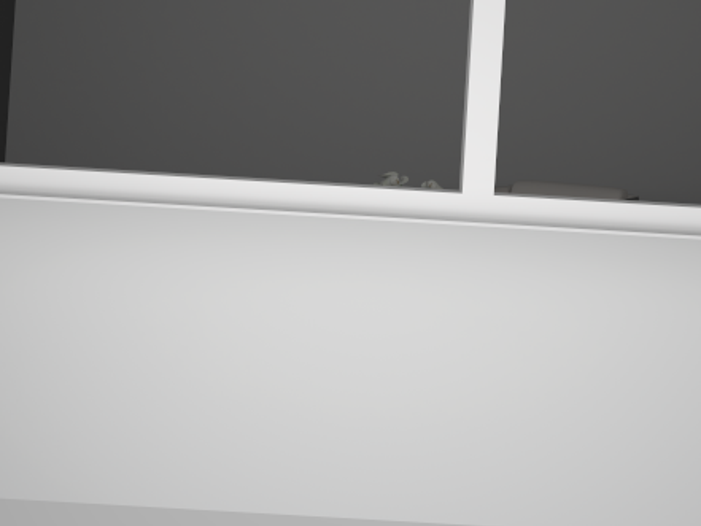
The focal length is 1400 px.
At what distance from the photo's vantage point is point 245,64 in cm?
914

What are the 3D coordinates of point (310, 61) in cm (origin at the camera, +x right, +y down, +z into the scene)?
(-26, -132, 914)

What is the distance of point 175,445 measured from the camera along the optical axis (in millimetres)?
3953

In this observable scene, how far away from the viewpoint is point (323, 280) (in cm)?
389

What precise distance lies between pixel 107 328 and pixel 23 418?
337mm

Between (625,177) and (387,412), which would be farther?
(625,177)

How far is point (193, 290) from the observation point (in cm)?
390

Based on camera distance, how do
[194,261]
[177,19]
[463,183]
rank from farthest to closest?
[177,19] → [194,261] → [463,183]

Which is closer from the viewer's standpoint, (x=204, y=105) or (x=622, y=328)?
(x=622, y=328)

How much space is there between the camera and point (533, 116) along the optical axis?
917 cm

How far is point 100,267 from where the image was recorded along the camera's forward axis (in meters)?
3.89

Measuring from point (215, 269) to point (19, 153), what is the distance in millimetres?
5674

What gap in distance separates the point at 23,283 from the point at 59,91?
549cm

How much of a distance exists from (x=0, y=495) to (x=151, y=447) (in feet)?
1.41

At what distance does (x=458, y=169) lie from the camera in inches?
363

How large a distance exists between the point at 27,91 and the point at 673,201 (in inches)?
170

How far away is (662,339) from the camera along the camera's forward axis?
3.91 m

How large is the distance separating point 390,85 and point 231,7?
1.17 metres

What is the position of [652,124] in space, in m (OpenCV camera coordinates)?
(1.99, -0.90, 9.17)

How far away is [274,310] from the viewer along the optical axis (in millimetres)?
3904

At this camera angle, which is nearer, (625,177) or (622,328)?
(622,328)

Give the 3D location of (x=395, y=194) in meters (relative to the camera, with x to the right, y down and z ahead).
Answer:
(0.11, -0.17, 3.55)

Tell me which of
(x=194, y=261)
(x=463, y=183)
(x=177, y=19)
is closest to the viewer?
(x=463, y=183)
